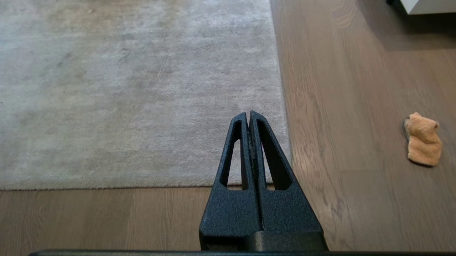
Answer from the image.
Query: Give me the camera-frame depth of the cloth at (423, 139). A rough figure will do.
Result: 0.69 m
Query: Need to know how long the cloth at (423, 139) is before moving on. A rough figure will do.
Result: 0.16 m
